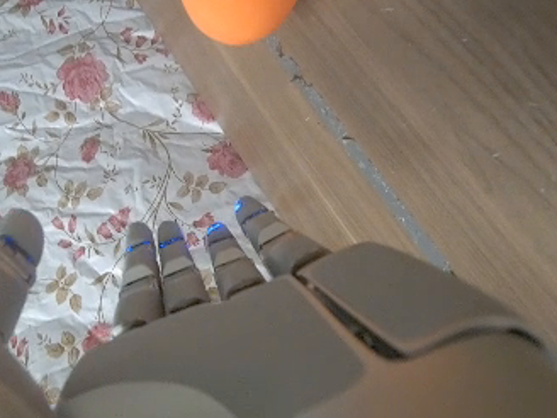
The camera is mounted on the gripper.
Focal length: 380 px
Which object, the spot at (545,330) or the spot at (219,50), has more distance to the camera?
the spot at (219,50)
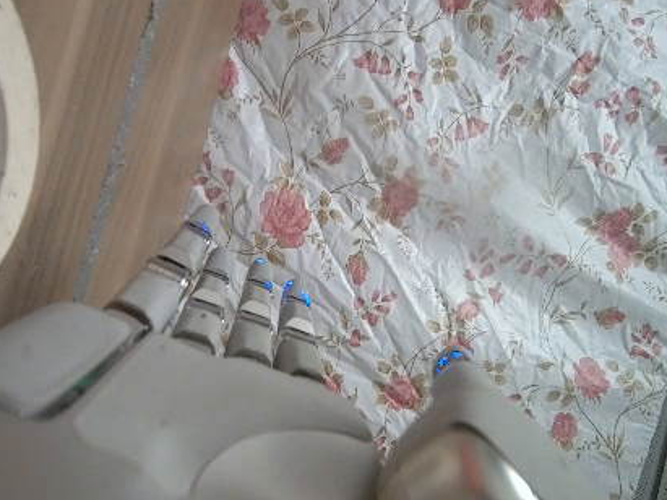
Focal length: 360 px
Which object, the spot at (632,335) or the spot at (273,4), has more distance to the camera?
the spot at (632,335)
